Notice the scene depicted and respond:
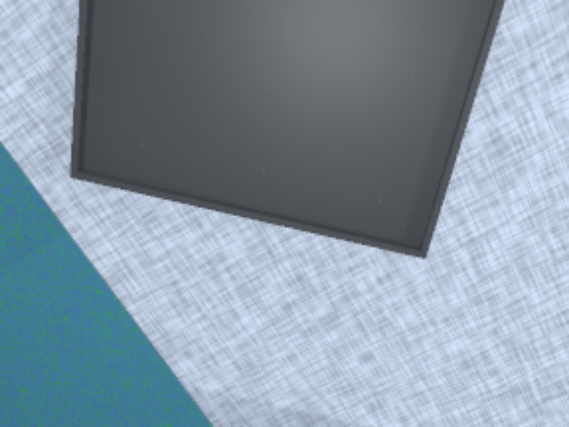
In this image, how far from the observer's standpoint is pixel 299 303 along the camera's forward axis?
336mm

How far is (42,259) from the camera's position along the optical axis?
112.5 centimetres

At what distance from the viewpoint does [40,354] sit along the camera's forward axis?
1180mm

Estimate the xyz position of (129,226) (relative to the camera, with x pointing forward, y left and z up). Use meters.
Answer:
(0.334, 0.083, -0.008)

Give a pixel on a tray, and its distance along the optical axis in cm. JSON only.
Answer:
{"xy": [295, 14], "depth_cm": 29.4}

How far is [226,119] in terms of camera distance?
310 mm

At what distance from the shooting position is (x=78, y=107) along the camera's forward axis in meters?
0.309

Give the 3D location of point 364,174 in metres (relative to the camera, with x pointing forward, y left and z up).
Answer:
(0.310, -0.041, 0.019)

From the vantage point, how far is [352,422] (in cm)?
35.3

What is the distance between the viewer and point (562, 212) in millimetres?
307

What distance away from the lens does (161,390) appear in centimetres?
117.5
